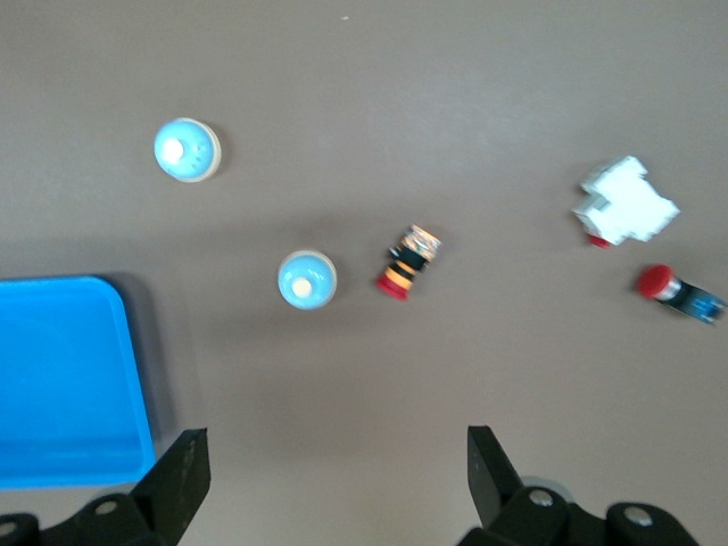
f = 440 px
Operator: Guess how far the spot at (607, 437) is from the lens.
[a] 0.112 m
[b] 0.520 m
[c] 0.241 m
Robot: [b]
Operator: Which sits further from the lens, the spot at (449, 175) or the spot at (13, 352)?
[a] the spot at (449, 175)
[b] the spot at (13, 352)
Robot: [b]
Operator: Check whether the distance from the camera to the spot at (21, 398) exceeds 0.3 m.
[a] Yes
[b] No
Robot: [a]
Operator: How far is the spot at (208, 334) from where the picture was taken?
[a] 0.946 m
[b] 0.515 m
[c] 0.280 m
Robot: [b]
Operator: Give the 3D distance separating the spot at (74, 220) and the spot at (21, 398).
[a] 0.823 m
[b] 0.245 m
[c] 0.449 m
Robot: [b]
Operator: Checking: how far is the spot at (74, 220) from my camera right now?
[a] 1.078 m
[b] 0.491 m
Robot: [b]
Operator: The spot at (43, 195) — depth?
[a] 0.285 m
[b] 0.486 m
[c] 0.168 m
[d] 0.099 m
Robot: [b]
